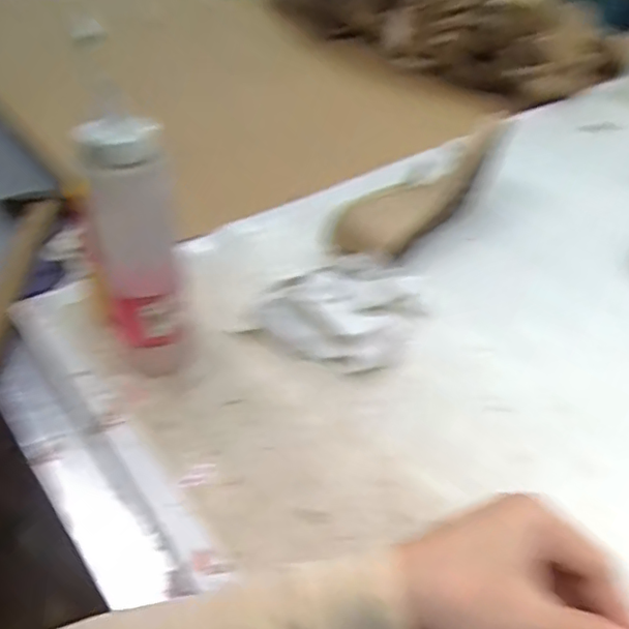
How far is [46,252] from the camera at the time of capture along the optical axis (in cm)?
59.4

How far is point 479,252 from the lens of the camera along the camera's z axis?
607mm

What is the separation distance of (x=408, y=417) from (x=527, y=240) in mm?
285

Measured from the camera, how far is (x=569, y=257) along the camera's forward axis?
0.619m

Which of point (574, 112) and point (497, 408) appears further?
point (574, 112)

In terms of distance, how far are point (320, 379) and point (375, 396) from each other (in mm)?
45

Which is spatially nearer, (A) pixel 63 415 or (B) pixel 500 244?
(A) pixel 63 415

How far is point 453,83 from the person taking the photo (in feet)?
3.679

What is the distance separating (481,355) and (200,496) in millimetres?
256

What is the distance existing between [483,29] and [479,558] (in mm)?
921

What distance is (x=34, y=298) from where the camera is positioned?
0.560 metres

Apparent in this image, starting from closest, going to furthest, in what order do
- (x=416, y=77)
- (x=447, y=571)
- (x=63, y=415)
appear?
(x=447, y=571) → (x=63, y=415) → (x=416, y=77)

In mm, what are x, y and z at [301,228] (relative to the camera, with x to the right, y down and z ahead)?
(-14, -97, 678)

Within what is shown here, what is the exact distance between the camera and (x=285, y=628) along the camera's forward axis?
26.1cm

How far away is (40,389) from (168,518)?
18.0 centimetres

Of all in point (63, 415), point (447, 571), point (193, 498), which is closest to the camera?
point (447, 571)

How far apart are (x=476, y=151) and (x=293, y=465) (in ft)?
1.294

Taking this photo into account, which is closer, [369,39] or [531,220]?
[531,220]

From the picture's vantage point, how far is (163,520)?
39.0 cm

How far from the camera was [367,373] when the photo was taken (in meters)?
0.476

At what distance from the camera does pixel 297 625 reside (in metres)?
0.262

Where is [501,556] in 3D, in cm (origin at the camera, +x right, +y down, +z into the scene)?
(8.2, 10.7, 26.7)

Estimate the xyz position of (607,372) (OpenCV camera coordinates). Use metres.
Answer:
(0.247, 0.049, 0.509)
